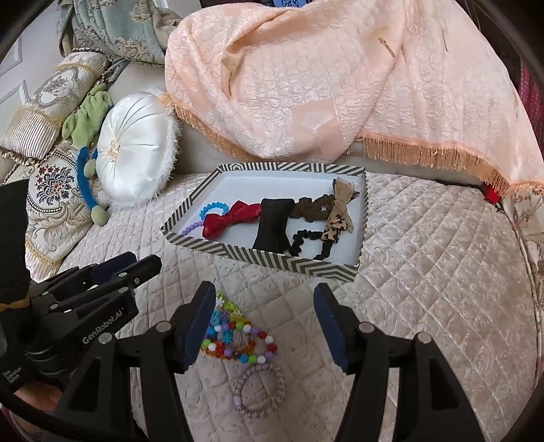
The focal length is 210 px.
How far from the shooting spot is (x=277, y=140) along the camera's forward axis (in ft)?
1.325

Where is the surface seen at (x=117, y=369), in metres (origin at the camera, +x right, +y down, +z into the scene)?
(-0.055, 0.052, 0.051)

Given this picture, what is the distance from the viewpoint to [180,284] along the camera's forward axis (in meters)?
0.295

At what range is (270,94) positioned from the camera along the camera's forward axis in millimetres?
383

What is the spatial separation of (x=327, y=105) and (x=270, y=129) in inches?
5.42

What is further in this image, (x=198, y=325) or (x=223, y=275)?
(x=223, y=275)

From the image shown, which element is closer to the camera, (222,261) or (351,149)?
(222,261)

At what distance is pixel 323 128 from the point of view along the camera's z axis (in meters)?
0.348

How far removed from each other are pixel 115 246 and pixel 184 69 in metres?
0.473

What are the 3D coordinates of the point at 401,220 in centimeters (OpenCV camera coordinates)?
(22.2, -1.9, 28.2)

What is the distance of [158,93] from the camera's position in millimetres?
457

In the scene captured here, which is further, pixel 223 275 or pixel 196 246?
pixel 196 246

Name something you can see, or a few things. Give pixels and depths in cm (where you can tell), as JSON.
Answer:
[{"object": "black pouch", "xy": [272, 224], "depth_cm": 29.1}, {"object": "pinkish braided bracelet", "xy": [258, 391]}, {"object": "leopard bow", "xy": [340, 213], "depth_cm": 27.4}, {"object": "striped box lid tray", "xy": [258, 255], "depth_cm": 26.8}, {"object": "red bow", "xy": [231, 216], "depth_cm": 34.2}]

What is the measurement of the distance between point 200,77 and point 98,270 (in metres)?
0.439

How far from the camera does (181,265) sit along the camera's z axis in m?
0.325

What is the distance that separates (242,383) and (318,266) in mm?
158

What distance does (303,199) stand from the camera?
0.334m

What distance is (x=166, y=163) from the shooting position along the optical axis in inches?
18.82
